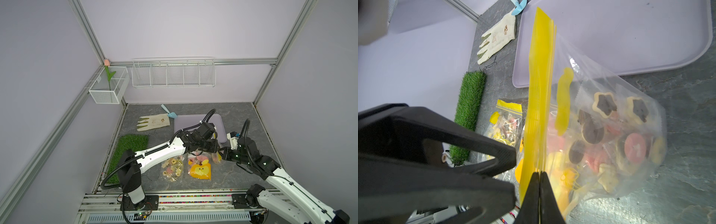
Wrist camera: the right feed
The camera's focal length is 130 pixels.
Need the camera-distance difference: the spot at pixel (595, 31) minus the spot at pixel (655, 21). 60 mm.
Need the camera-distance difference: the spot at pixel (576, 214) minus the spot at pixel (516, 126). -97 mm.
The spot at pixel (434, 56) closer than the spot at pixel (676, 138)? No.
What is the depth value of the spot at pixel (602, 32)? 251 mm.
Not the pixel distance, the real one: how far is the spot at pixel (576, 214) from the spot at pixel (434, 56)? 794 mm.
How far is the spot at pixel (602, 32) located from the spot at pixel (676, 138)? 206 mm.
